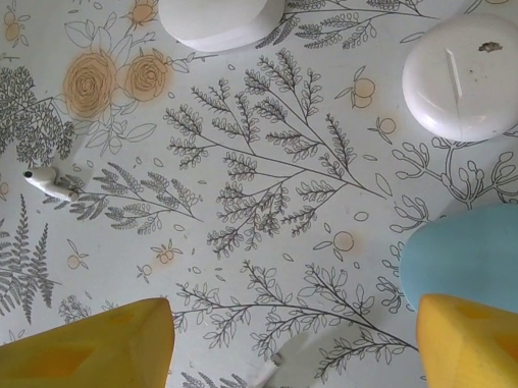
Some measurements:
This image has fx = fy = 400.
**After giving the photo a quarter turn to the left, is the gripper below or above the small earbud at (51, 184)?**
above

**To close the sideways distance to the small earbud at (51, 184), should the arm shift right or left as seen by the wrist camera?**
left

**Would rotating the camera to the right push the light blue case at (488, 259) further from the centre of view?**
no

